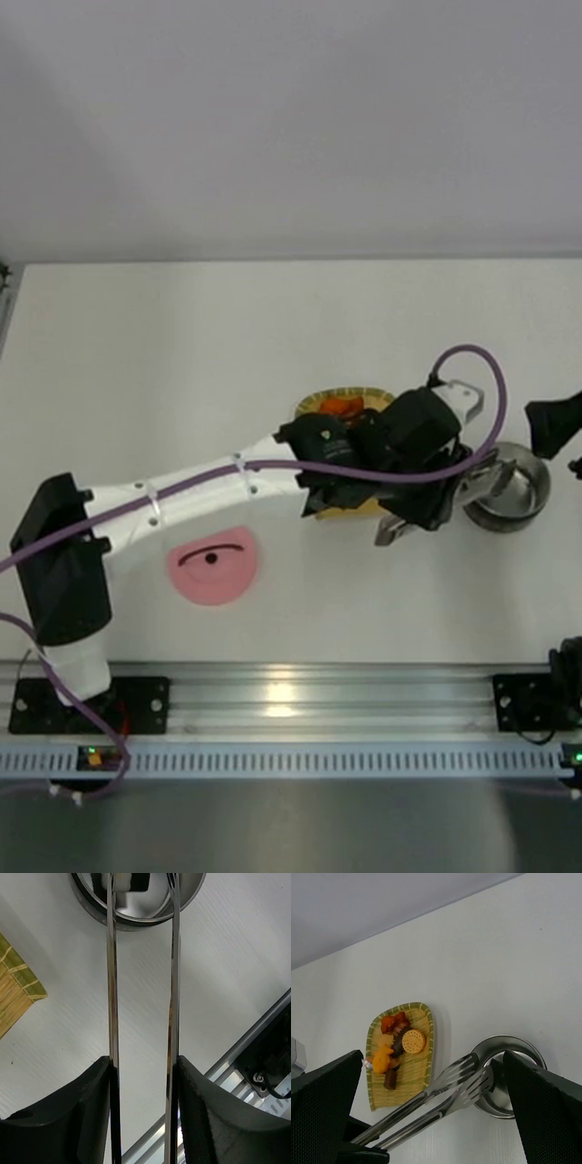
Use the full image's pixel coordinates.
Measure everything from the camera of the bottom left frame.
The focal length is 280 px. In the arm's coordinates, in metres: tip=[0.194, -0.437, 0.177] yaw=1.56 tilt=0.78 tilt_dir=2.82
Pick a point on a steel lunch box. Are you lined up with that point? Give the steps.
Steel lunch box: at (192, 884)
Where the gripper would land if it went straight down: (102, 1024)
Error right in the picture: about 0.077 m
Error up in the picture: about 0.131 m
Picture right, in the arm's axes = (cos(yaw), sin(yaw)) = (cos(1.56), sin(1.56)) = (0.011, 1.000)
Picture up, in the arm's axes = (-sin(yaw), cos(yaw)) = (-1.000, 0.011)
Move = error right * picture right + error up * picture up = 0.077 * (0.011, 1.000) + 0.131 * (-1.000, 0.011) = (-0.130, 0.078) m
New position = tip + move = (0.194, -0.437) + (-0.130, 0.078) = (0.064, -0.359) m
Distance to move = sqrt((-0.130)^2 + 0.078^2) = 0.152 m
Lined up (within 0.02 m)? 0.152 >= 0.02, so no
